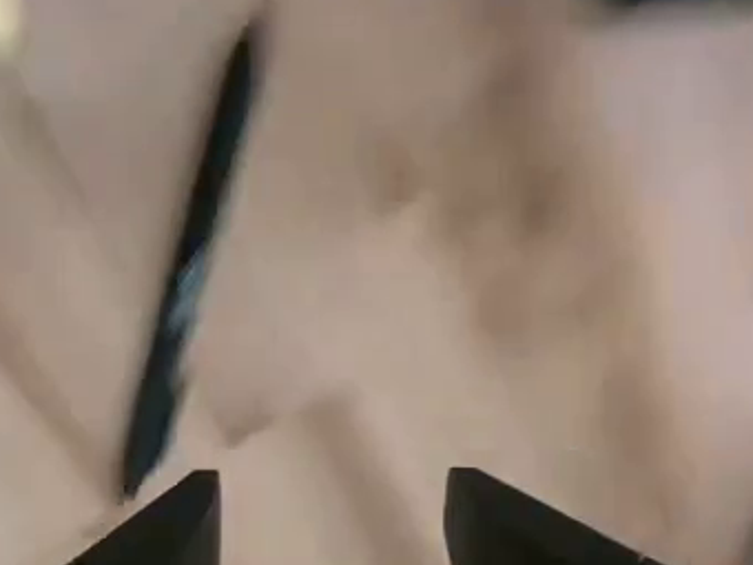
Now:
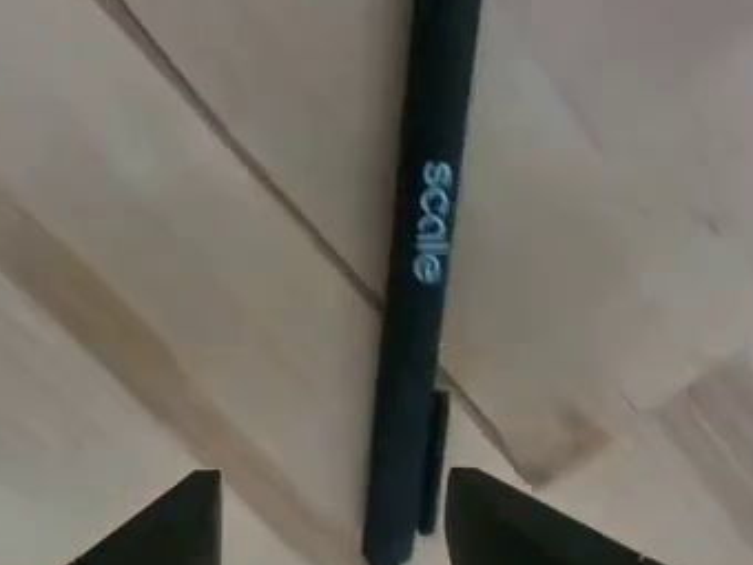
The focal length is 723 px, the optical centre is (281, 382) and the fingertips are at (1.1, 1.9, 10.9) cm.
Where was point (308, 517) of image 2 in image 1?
[66, 427]
